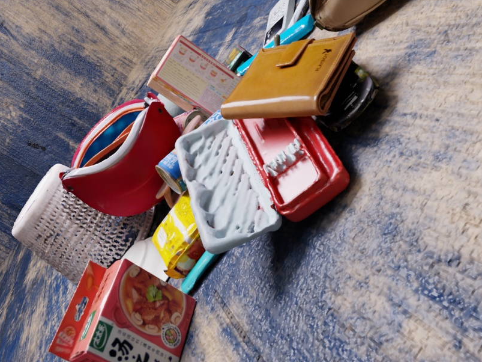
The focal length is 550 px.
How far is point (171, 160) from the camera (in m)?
0.744
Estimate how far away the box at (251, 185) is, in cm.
58.5
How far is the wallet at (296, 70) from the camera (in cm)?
59.1
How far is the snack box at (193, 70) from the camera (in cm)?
85.2
